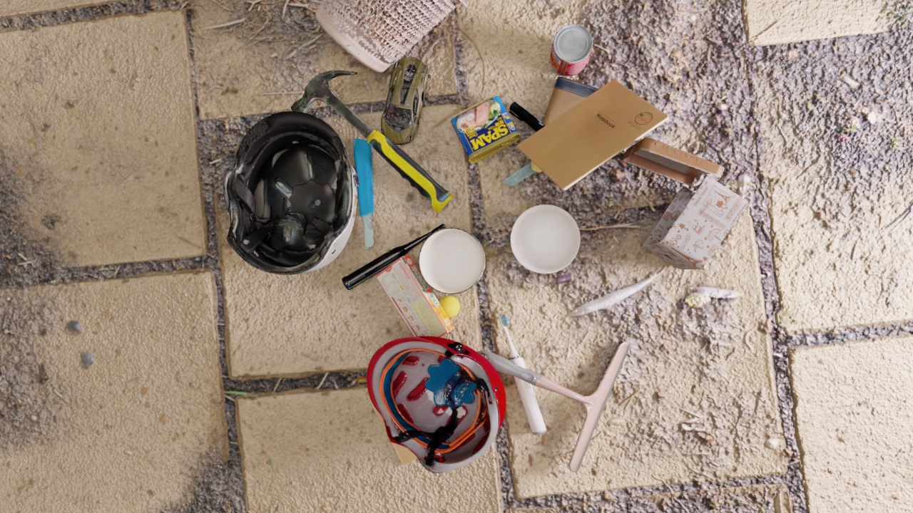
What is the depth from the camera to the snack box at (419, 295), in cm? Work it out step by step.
Edges: (395, 262), (441, 336)
Real size parallel to the image plane ≈ 15.6 cm
Apparent size = √((441 - 395)² + (336 - 262)²) = 87 px
Focal length ≈ 650 px
Depth = focal length · real size / apparent size = 650 · 15.6 / 87 = 116.6 cm
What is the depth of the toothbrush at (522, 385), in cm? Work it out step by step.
Edges: (500, 314), (540, 434)
Real size parallel to the image plane ≈ 22.5 cm
Apparent size = √((540 - 500)² + (434 - 314)²) = 126 px
Depth = focal length · real size / apparent size = 650 · 22.5 / 126 = 116.1 cm
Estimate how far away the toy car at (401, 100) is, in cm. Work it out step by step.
Edges: (414, 57), (395, 143)
Real size parallel to the image plane ≈ 16.1 cm
Apparent size = √((414 - 395)² + (143 - 57)²) = 88 px
Depth = focal length · real size / apparent size = 650 · 16.1 / 88 = 118.9 cm
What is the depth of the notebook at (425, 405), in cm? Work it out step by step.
Edges: (434, 337), (435, 472)
Real size parallel to the image plane ≈ 24.7 cm
Apparent size = √((435 - 434)² + (472 - 337)²) = 135 px
Depth = focal length · real size / apparent size = 650 · 24.7 / 135 = 118.9 cm
